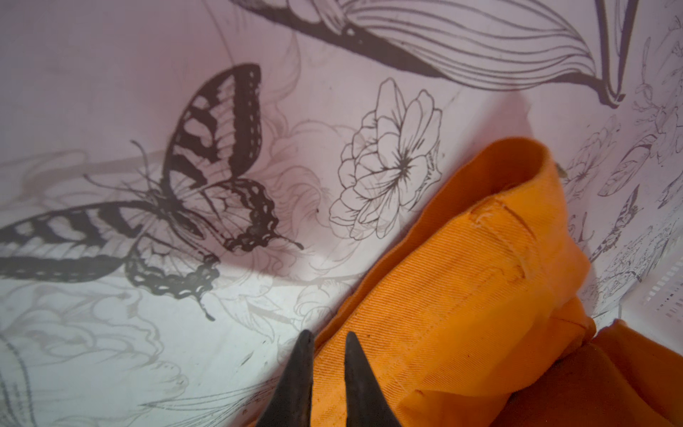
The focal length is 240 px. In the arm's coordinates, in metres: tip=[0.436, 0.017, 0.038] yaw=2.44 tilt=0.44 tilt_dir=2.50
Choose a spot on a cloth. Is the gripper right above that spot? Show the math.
Cloth: pixel (461, 295)
Spot straight below the gripper: (309, 301)
Offset right in the picture ≈ 0.077 m
Offset up in the picture ≈ -0.007 m, after correcting for the viewing angle (in raw pixels, the point is above the landing spot)
Picture right, in the arm's axes = (cos(yaw), sin(yaw)) = (cos(2.44), sin(2.44)) = (-0.764, 0.645)
Picture up, in the arm's axes = (-sin(yaw), cos(yaw)) = (-0.645, -0.764)
Move = offset right × picture right + offset up × picture up = 0.077 × (-0.764, 0.645) + (-0.007) × (-0.645, -0.764) = (-0.054, 0.055) m
Target = tip + move = (0.436, 0.017) + (-0.054, 0.055) = (0.382, 0.072) m
Length of the move = √((-0.054)² + 0.055²) = 0.077 m
Lined up (within 0.02 m)? 0.077 ≥ 0.02, so no
